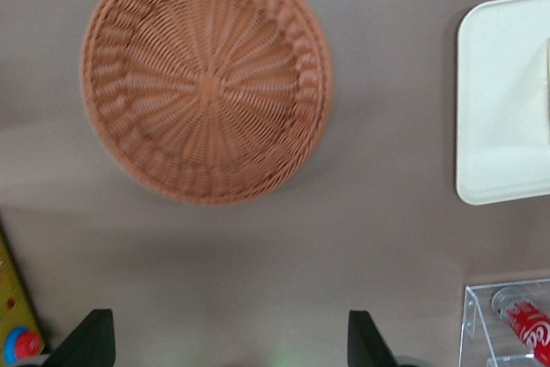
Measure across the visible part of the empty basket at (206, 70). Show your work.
True size ≈ 28.7 cm
Edge pixels: (81, 76), (331, 76)
Size in the image = 331 - 81 = 250 px
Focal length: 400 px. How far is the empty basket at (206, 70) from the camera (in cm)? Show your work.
Distance from the camera = focal length · true size / size in the image = 400 · 28.7 / 250 = 45.9 cm
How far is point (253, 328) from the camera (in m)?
0.661
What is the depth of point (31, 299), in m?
0.642
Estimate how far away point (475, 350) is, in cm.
67.3
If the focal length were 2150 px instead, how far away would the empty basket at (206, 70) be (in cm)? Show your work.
Distance from the camera = focal length · true size / size in the image = 2150 · 28.7 / 250 = 246.8 cm
